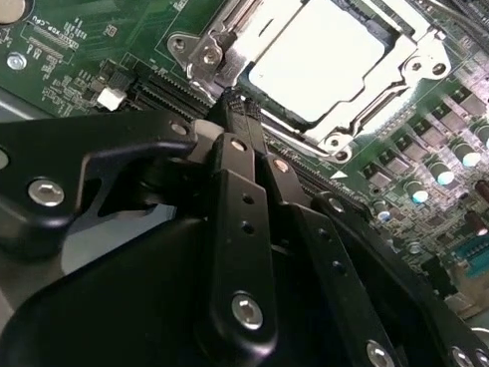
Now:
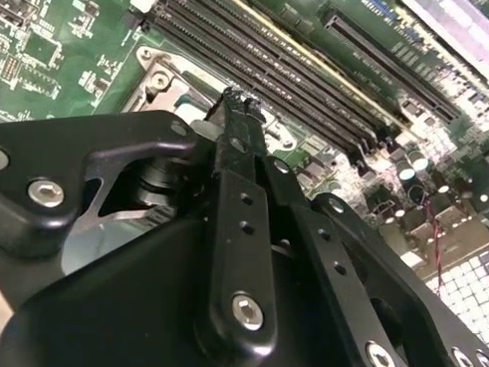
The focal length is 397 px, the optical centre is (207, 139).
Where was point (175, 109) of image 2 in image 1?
[301, 7]
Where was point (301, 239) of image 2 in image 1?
on the gripper
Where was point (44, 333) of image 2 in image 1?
on the gripper
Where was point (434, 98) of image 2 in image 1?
out of view
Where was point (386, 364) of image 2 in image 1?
on the gripper
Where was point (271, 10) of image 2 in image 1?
out of view
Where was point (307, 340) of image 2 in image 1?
on the gripper
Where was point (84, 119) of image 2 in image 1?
on the gripper
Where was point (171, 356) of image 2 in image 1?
on the gripper
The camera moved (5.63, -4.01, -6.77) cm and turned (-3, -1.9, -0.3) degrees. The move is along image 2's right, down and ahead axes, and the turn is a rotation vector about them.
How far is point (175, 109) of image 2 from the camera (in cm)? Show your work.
Same point in image 1: (301, 7)
Lens distortion: small
Without the rotation = (301, 7) rotated by (3, 1.9, 0.3) degrees = (318, -17)
Disparity in x = 318 - 175 = 143 px
Pixels from centre = 318 - 207 = 111 px
Depth = (focal length * move right - pixels from centre * move ahead) / disparity = (397 * 5.63 - 111 * (-6.77)) / 143 = (2235.11 - (-751.47)) / 143 = 2986.58 / 143 = 20.9 cm
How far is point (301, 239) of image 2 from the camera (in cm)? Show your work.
Same point in image 1: it moves with the camera, so can't triangulate
Estimated depth ≈ 8.9 cm
